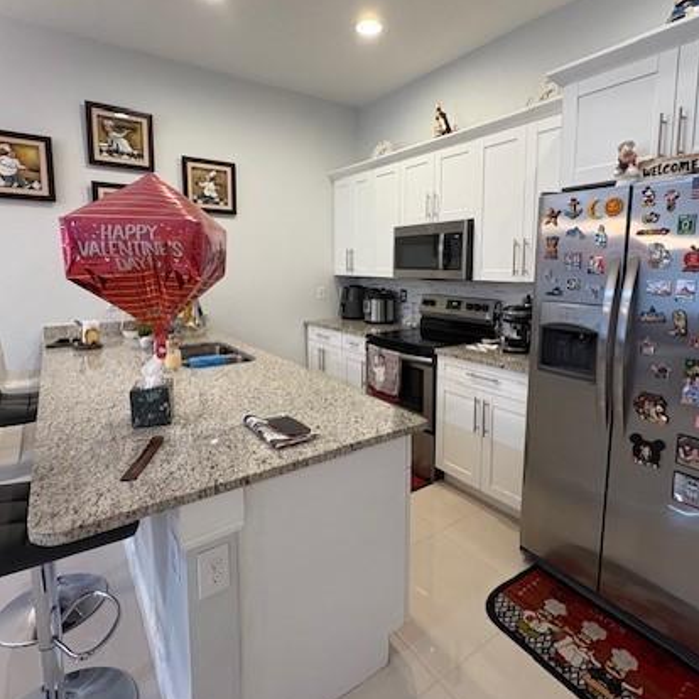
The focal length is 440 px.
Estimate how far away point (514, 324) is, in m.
2.572
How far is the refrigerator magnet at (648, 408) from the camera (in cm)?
155.3
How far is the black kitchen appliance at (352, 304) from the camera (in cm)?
412.9
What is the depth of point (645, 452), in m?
1.576
